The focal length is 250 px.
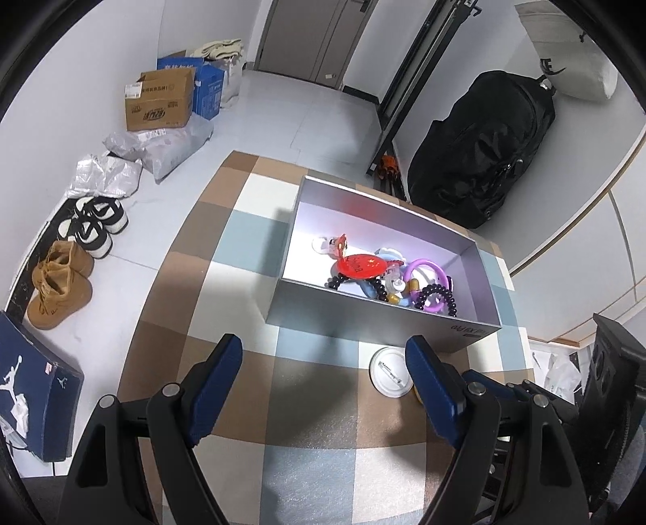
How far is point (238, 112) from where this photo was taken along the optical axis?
112.8cm

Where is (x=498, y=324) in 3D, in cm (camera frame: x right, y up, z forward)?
(14.7, -4.1, 16.7)

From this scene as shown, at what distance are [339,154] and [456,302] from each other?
1.13 metres

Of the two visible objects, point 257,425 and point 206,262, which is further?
point 206,262

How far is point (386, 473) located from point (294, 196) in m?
0.27

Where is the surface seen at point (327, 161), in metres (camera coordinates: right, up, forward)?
(0.023, 0.532, 1.078)

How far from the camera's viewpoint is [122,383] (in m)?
0.11

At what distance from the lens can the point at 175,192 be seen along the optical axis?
2.392 feet

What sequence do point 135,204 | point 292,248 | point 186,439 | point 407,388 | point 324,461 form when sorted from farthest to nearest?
1. point 135,204
2. point 292,248
3. point 407,388
4. point 324,461
5. point 186,439

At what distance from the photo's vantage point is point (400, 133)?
1186mm

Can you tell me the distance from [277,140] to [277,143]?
0.100ft

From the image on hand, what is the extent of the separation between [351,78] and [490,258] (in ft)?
7.50

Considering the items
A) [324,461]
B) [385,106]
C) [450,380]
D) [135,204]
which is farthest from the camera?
[385,106]

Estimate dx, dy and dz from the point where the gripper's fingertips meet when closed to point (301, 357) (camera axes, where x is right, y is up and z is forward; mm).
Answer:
(-14, -24, 39)

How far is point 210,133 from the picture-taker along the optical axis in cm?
88.9

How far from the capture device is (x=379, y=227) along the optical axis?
0.22 metres

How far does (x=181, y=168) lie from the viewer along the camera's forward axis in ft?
2.59

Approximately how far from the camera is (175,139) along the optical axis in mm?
702

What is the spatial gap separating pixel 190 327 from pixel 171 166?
86.0 cm

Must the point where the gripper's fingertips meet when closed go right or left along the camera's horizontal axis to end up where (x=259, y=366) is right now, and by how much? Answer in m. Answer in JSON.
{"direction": "left", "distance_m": 0.042}

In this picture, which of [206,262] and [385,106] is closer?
[206,262]

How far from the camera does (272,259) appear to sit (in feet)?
0.67

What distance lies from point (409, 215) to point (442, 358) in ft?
0.44

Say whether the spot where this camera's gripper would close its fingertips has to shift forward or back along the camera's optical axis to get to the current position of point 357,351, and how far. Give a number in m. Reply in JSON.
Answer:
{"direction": "forward", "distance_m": 0.055}

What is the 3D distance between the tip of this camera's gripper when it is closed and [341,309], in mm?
25

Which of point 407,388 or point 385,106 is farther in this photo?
point 385,106

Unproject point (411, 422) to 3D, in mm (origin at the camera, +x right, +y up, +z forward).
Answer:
(71, -117, 164)
